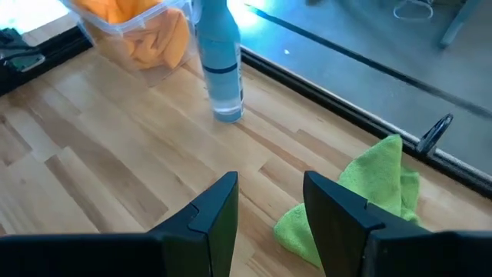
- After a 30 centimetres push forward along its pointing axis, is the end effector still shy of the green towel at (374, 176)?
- Nope
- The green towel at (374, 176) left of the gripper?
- Nope
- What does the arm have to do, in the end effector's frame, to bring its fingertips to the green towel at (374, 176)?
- Right: 17.0 centimetres; down: 12.3 centimetres; forward: 22.6 centimetres
